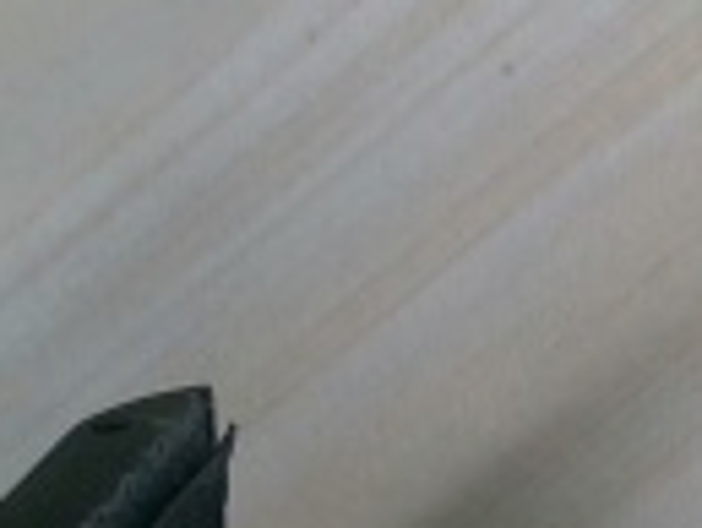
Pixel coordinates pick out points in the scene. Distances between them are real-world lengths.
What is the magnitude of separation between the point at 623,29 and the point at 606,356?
0.147ft

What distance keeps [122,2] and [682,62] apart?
0.241ft

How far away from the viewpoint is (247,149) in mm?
155

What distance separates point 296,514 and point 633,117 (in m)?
0.068

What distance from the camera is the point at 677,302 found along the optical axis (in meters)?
0.149

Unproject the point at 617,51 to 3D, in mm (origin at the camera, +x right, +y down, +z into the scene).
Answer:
(36, -28, 159)

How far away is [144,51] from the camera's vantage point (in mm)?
159

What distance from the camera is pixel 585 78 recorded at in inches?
6.20

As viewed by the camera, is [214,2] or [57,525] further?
[214,2]

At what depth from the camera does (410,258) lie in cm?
15.1

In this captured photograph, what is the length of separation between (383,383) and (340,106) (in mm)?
37

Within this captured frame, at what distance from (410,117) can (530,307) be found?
0.096 feet

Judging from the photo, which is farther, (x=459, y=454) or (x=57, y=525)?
(x=459, y=454)

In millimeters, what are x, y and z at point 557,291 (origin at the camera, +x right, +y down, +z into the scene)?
(27, 4, 150)

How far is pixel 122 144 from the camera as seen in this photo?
15.6cm

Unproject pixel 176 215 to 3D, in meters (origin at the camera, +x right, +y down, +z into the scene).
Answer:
(-0.021, -0.006, 0.153)

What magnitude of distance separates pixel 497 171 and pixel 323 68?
0.086 ft

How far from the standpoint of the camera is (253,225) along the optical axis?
153mm

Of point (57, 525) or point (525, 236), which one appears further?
point (525, 236)

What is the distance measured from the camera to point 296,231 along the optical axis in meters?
0.153

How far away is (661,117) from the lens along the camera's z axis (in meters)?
0.156
